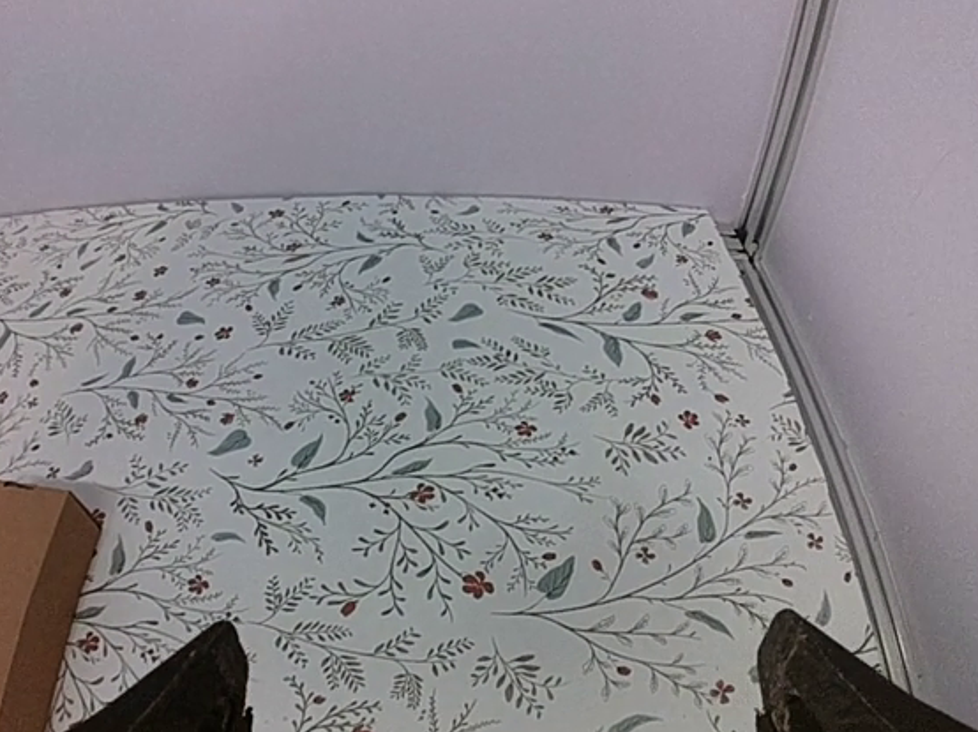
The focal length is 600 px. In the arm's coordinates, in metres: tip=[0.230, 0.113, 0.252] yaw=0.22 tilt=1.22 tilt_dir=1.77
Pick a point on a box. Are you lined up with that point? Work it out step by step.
Box: at (11, 572)
Where the gripper would land if lowered straight down: below the picture
Gap right in the picture ≈ -0.295 m
Gap up in the picture ≈ 0.071 m
Picture right, in the arm's axes = (cos(yaw), sin(yaw)) = (cos(0.22), sin(0.22)) = (0.976, 0.218)
Picture up, in the arm's axes = (-sin(yaw), cos(yaw)) = (-0.218, 0.976)
Move = gap right × picture right + gap up × picture up = -0.295 × (0.976, 0.218) + 0.071 × (-0.218, 0.976) = (-0.303, 0.005) m
Target = tip + move = (0.230, 0.113) + (-0.303, 0.005) = (-0.073, 0.118) m
Distance to move = √((-0.303)² + 0.005²) = 0.303 m
Lined up (within 0.02 m)? 0.303 ≥ 0.02, so no
